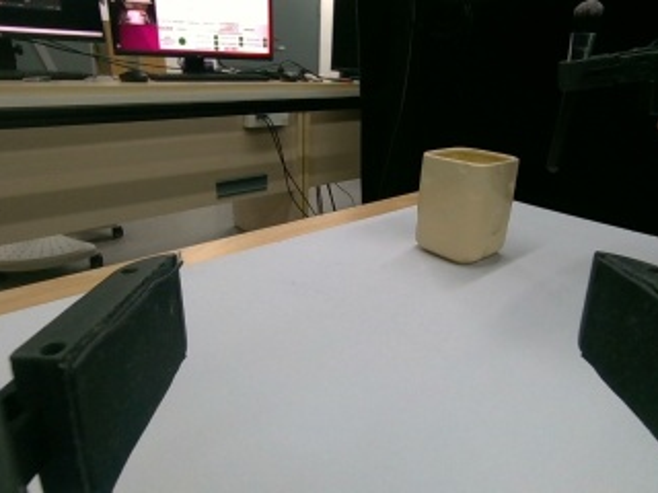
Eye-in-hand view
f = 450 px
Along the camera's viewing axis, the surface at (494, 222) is 46.4 centimeters out.
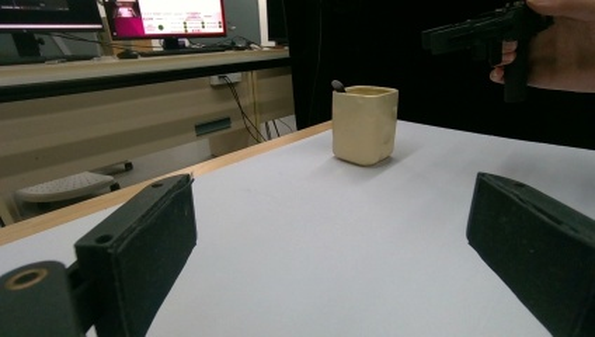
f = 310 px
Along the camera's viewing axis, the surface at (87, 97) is 118.1 centimeters out.
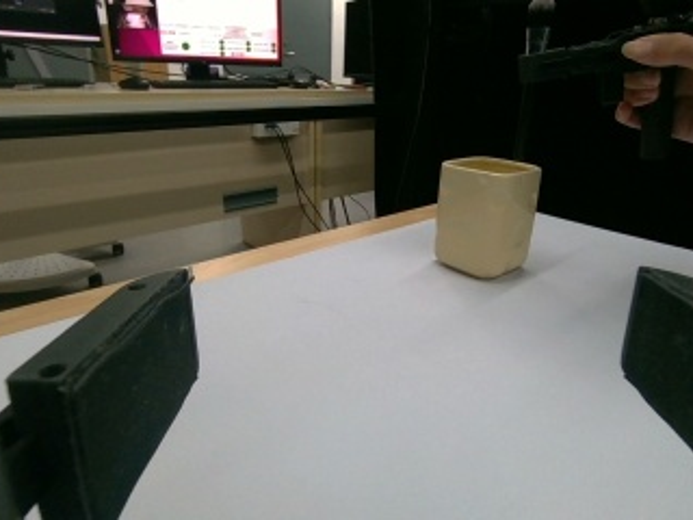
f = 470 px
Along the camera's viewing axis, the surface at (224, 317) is 40.1 centimeters out.
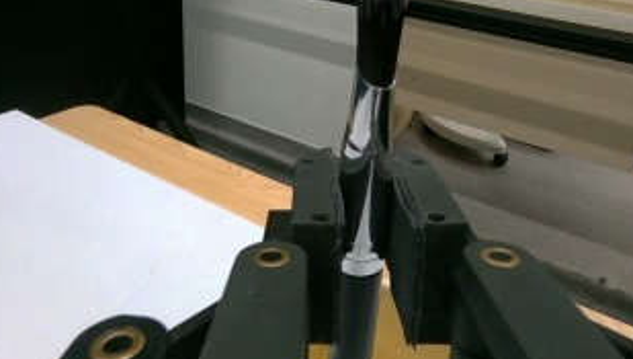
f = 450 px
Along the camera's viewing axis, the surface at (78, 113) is 61.5 centimeters out.
